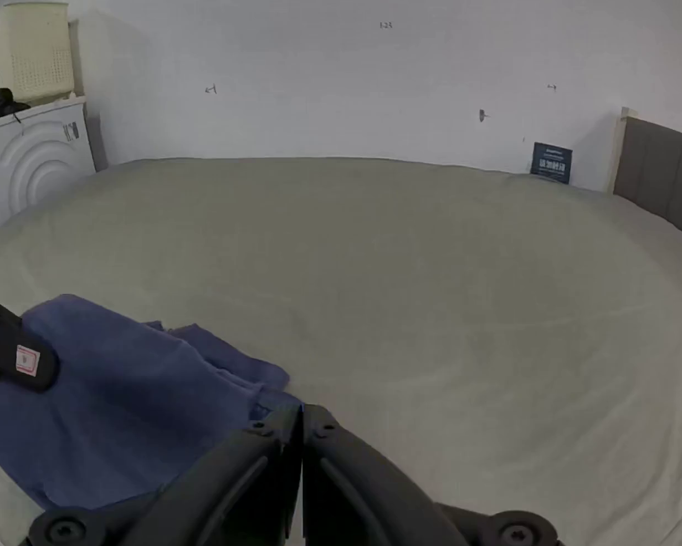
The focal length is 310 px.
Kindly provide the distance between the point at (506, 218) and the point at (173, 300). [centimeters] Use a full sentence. The 3D distance between the point at (506, 218) and the point at (173, 300) comes to 59.0 cm.
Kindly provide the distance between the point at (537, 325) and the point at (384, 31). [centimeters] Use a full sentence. The 3D distance between the point at (537, 325) and the point at (384, 31) comes to 98.6 cm.
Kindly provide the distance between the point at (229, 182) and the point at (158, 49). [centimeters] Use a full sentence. The 3D distance between the point at (229, 182) and the point at (158, 49) comes to 77.8 cm.
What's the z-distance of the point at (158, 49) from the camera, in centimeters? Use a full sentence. The depth of the point at (158, 49) is 87.9 cm.
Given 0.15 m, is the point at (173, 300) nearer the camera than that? no
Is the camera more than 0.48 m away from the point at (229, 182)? yes
